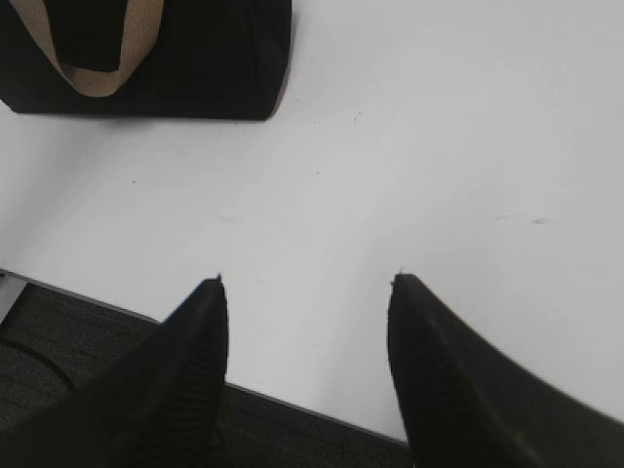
- Estimate the camera's range to the surface at (x=412, y=229). Use centimetres.
= 35.5
- How far do you reckon the bag at pixel (x=147, y=58) is from the surface at (x=192, y=136) (centimetres)?
= 7.1
- Give the 3D distance separating the surface at (x=356, y=287) and the surface at (x=412, y=229). Use centimetres.
= 6.2
- How far from the camera would you say the bag at pixel (x=147, y=58) is (centimetres)?
= 36.7
- Looking at this photo, what's the depth of the surface at (x=532, y=319) (centimetres)?
= 31.8
- Along the viewing direction, how far away is the surface at (x=192, y=136) (centimetres)?
= 41.0
- How far away does the surface at (x=356, y=287) sit from the point where this was shot (centimetres)?
= 33.5
- From the camera, how far is the surface at (x=443, y=64) (centimetres)?
= 43.6
